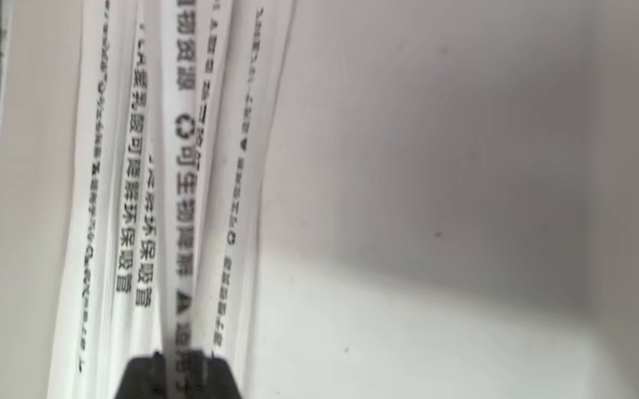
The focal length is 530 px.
From this vantage point, how far off is the surface at (205, 3) in m? Just the number. 0.179
What's the depth to the box at (487, 38) in m? Just the number. 0.178
Give the depth of the surface at (523, 126) relative to the camera. Give it in m. Just the number. 0.180
What's the camera's distance to the surface at (613, 243) in m? Just the number. 0.181
Please compute the straight-line distance between the surface at (398, 332) and the box at (487, 38). Give it in m. Just the number. 0.090
